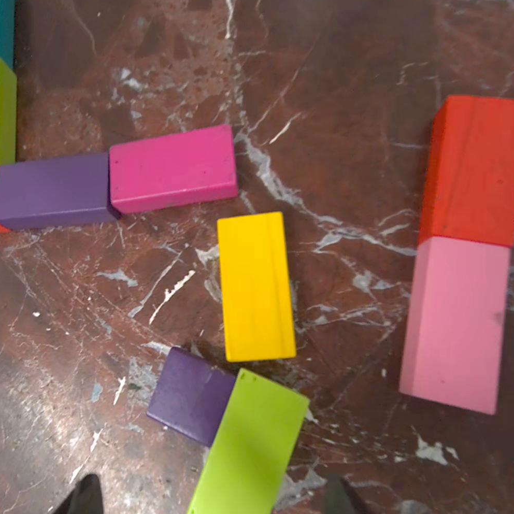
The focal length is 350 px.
How far is it from the fingertips to the pink block at 451,363? Round it.
Answer: 0.10 metres
How far are the tips of the gripper jaws from the lime green bar at 250,452? Round it.
Answer: 0.05 metres
Could you estimate how far the purple cube at 195,385 is from the fingertips of the gripper? Round it.
Answer: 0.05 metres
